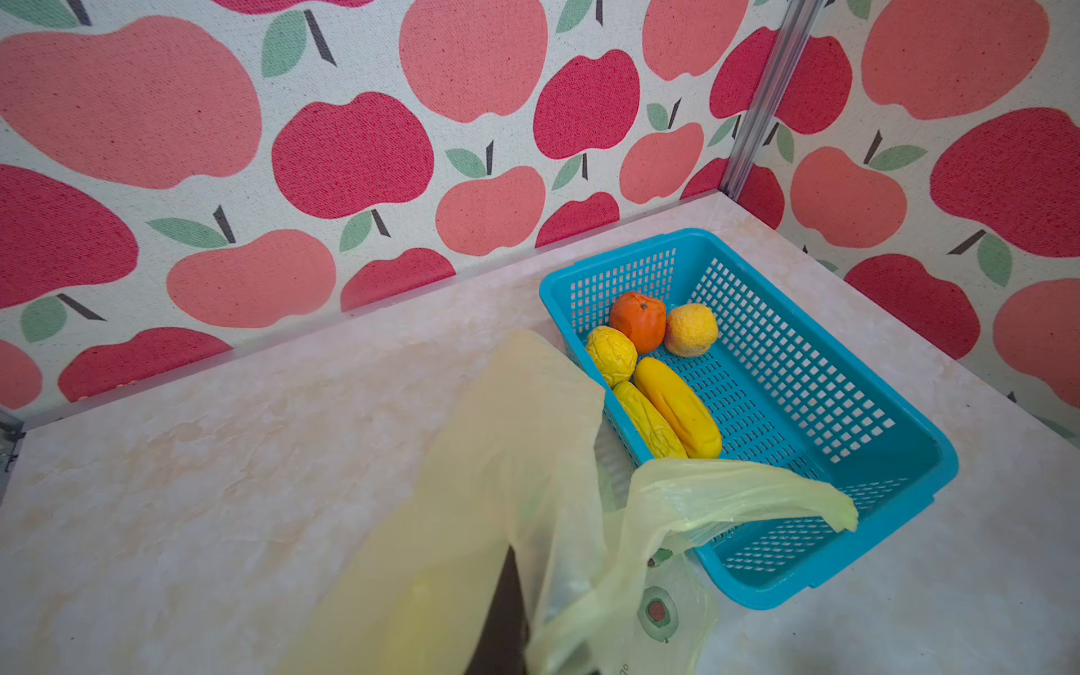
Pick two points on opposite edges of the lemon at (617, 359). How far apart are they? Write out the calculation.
Actual size ≈ 6.8 cm
Opposite edges: (597, 327), (629, 378)
Size in the image = sqrt((629 - 597)^2 + (378 - 327)^2) = 60 px
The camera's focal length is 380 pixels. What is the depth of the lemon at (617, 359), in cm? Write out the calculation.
Depth = focal length * actual size / size in the image = 380 * 6.8 / 60 = 43.1 cm
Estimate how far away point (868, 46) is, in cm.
55.2
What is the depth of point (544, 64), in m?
0.501
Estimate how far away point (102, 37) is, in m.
0.319
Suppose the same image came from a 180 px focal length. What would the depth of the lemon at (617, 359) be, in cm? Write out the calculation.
Depth = focal length * actual size / size in the image = 180 * 6.8 / 60 = 20.4 cm
